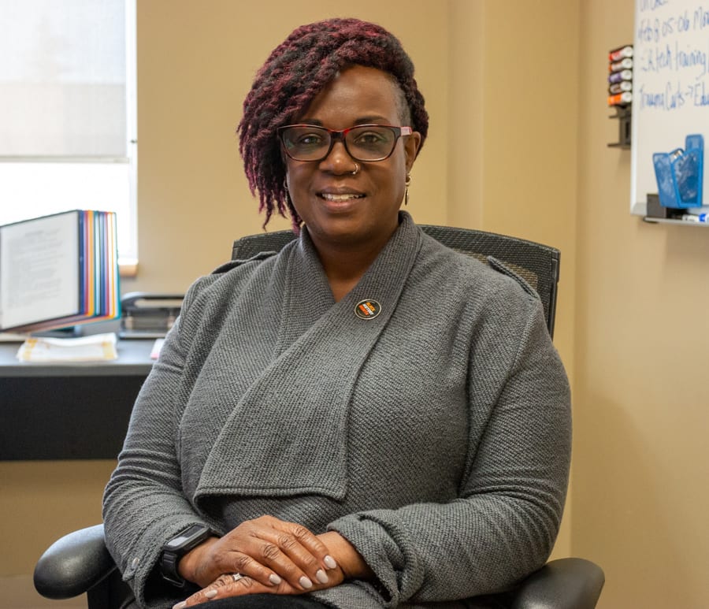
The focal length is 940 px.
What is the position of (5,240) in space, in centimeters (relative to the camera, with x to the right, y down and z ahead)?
(-90, -16, 241)

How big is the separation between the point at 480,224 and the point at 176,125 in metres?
0.91

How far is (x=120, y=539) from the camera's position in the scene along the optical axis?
133 cm

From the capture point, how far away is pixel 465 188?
2.47m

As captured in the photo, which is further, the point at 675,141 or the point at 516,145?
the point at 516,145

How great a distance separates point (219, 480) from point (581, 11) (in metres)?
1.54

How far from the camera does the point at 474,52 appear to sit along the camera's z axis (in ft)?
7.74

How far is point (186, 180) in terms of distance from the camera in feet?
8.61

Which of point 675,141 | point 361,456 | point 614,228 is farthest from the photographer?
point 614,228

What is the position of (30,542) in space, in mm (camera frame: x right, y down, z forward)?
(-922, 676, 2660)

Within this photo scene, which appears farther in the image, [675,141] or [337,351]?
[675,141]

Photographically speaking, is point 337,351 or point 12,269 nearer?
point 337,351

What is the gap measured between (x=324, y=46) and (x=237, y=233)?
4.17 ft

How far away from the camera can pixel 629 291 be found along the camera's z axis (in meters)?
2.03

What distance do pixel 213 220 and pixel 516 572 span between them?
163cm

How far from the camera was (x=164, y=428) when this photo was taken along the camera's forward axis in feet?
4.77

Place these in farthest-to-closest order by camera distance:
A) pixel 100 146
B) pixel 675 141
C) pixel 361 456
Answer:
1. pixel 100 146
2. pixel 675 141
3. pixel 361 456

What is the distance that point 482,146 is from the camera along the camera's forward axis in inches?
90.9

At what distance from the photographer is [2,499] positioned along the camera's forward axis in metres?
2.64

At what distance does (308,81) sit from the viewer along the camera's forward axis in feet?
4.65

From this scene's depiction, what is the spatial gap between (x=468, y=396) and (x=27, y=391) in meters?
1.33

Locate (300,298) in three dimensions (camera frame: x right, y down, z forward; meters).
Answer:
(-0.09, -0.01, 1.48)

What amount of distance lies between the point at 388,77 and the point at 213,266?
1.31 metres
